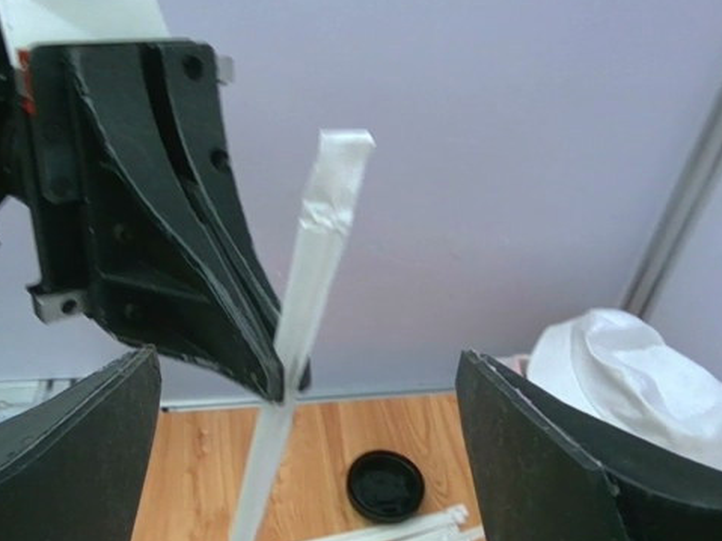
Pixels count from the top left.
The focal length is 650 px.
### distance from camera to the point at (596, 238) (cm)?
85.1cm

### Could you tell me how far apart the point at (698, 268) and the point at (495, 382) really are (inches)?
31.5in

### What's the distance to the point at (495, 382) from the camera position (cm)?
12.7cm

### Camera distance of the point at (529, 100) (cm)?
71.7cm

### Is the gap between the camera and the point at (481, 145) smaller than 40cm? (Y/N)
N

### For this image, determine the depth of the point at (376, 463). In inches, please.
30.4in

